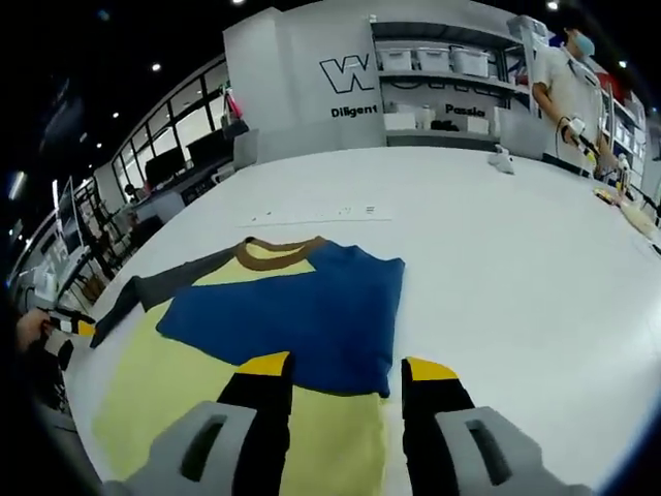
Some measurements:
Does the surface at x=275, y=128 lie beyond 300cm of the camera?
no
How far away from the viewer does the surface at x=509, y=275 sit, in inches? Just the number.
7.8
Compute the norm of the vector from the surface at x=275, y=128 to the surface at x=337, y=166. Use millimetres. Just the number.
2024
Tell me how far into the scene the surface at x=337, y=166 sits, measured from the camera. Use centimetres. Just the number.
62.5
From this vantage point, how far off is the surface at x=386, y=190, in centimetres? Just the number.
42.1
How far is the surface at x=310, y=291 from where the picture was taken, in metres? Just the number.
0.223
